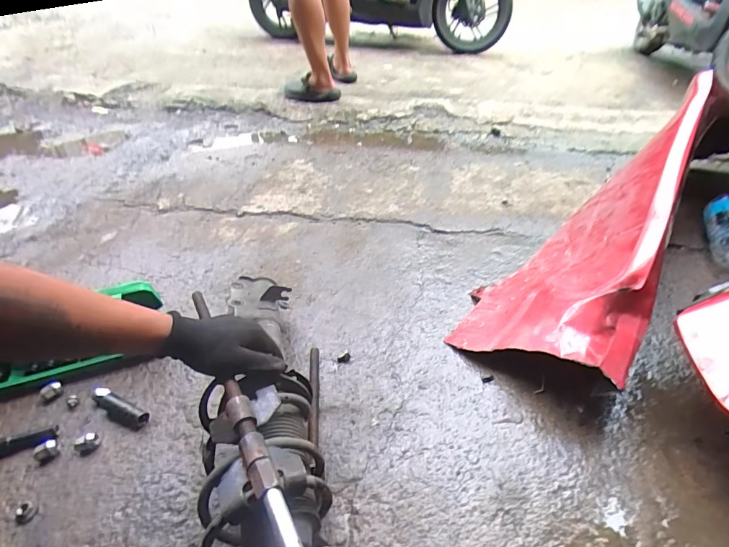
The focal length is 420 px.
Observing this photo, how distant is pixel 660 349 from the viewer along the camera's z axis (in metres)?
0.678

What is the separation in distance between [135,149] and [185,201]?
1.924 feet

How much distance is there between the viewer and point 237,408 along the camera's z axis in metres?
0.435

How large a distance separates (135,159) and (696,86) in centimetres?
166.4

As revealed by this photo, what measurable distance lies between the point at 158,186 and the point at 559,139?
144.3cm

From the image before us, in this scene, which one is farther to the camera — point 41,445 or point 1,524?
point 41,445

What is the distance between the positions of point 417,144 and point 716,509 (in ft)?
4.610

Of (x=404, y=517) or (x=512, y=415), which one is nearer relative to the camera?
(x=404, y=517)

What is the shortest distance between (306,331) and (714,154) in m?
1.494

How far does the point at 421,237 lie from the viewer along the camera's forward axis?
3.342ft

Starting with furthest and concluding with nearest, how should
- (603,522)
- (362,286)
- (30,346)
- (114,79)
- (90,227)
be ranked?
(114,79)
(90,227)
(362,286)
(603,522)
(30,346)

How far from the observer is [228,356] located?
47.5cm

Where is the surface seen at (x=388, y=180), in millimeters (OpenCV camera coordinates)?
(78, -297, 1324)

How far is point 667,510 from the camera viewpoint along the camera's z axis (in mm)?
482

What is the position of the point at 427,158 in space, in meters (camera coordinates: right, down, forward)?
(0.227, -0.411, 1.479)

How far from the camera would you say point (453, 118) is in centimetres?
178.4

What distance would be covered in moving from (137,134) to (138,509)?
156.4cm

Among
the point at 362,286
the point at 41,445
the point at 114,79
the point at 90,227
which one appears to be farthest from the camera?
the point at 114,79

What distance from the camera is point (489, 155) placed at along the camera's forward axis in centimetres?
147.7

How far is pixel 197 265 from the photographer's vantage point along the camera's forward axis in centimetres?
97.2

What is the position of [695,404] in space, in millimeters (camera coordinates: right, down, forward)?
(494, 195, 594)

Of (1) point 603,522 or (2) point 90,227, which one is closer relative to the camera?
(1) point 603,522

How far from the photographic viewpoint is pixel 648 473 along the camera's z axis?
0.518m
